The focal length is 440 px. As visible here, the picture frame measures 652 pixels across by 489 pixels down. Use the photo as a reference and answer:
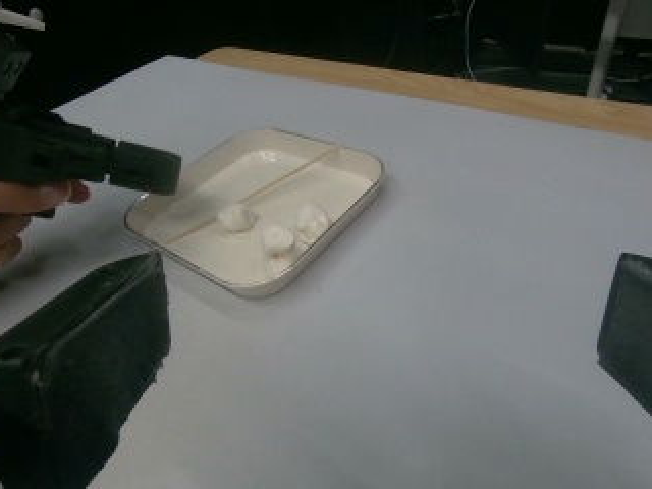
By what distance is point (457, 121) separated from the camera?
15.14 inches

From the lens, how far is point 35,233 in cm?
35.3

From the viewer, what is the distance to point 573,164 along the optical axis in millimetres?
314

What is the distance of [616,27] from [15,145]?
169.5 cm

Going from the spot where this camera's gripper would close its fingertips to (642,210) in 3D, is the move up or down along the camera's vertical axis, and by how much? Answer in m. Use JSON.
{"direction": "up", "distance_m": 0.027}

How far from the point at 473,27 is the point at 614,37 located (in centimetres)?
54.1

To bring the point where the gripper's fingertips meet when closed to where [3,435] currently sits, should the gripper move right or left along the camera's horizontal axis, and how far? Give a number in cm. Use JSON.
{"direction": "left", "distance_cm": 5.2}

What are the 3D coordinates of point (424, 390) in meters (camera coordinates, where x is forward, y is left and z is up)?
(0.206, -0.046, -0.068)

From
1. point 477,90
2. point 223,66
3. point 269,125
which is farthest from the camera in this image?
point 223,66

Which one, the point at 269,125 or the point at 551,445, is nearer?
the point at 551,445

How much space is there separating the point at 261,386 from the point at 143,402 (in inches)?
2.39

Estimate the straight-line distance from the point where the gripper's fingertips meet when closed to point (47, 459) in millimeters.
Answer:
75

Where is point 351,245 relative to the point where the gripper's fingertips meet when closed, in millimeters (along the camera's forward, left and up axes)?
(176, -5, 6)

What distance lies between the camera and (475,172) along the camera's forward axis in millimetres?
325

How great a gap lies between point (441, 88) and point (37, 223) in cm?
40.9

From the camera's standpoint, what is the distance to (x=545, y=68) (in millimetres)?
1781

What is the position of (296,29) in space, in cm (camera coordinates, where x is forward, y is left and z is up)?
(149.5, 9.9, 72.7)

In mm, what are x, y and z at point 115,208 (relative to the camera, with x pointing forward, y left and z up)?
(361, 170, 29)

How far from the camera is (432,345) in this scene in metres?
0.223

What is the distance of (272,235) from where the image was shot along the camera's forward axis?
26.8cm

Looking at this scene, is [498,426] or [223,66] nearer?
[498,426]

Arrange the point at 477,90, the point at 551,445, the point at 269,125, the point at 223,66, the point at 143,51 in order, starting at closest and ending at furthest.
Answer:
the point at 551,445, the point at 269,125, the point at 477,90, the point at 223,66, the point at 143,51

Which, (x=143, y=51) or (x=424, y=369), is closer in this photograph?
(x=424, y=369)

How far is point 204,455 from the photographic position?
0.655 ft

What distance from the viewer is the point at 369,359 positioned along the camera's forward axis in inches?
8.77

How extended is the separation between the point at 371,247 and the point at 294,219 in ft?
0.207

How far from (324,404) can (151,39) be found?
1118 millimetres
